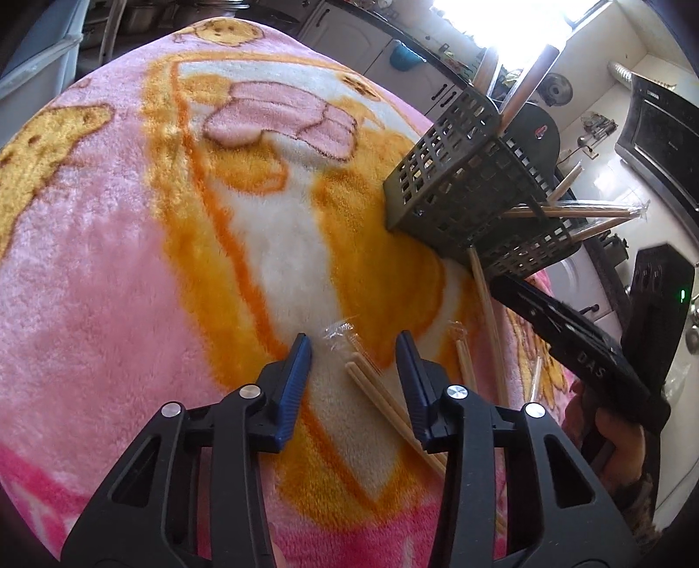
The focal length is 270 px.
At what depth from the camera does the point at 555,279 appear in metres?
0.66

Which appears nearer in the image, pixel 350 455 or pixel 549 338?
pixel 350 455

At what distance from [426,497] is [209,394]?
0.412 feet

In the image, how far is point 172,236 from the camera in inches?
4.19

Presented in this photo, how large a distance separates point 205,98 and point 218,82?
41 mm

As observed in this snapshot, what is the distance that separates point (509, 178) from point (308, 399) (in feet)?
0.60

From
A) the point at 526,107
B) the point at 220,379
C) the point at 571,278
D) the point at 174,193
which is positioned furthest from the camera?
the point at 571,278

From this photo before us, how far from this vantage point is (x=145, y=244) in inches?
3.79

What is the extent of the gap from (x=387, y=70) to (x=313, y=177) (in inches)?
55.08

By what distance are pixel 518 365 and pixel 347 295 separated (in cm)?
20.9

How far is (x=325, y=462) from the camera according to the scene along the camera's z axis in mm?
97

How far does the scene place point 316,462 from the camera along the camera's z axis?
0.10 metres

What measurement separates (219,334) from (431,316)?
0.446ft

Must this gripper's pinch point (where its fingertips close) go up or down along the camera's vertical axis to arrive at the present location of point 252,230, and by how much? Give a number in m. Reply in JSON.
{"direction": "up", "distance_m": 0.060}

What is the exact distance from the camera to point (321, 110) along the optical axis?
24.7 centimetres

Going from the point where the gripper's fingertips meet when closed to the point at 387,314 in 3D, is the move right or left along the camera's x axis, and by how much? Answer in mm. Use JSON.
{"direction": "right", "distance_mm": 23}

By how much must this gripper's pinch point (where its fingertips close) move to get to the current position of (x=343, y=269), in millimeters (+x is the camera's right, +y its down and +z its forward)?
(-3, -40, 25)

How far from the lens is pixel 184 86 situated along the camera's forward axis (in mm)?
155

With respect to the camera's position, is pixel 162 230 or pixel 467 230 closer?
pixel 162 230

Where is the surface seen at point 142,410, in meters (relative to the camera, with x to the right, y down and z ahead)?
(-0.075, 0.048, 0.068)

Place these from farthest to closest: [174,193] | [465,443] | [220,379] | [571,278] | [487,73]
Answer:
[571,278]
[487,73]
[174,193]
[220,379]
[465,443]

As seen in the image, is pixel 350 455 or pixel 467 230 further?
pixel 467 230

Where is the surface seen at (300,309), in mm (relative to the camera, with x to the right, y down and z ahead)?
(-23, 15, 128)

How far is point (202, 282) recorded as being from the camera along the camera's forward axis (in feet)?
0.35

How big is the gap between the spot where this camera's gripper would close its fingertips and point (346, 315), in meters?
0.02

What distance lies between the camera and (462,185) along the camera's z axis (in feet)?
0.54

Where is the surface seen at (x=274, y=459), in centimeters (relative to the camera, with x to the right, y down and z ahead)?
(-3.0, 7.2, 8.6)
